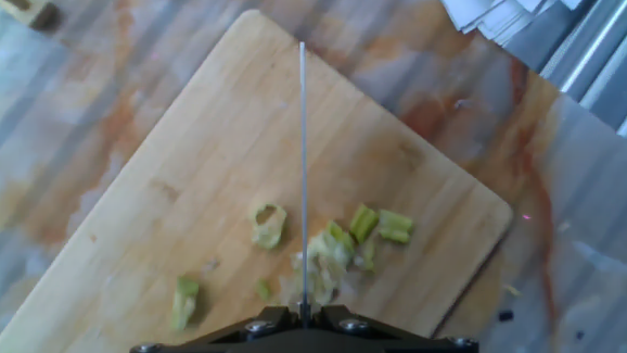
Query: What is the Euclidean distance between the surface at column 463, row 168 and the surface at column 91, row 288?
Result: 268 mm
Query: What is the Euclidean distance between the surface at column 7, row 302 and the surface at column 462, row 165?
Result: 328 mm
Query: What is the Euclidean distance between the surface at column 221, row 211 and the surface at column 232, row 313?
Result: 69 mm
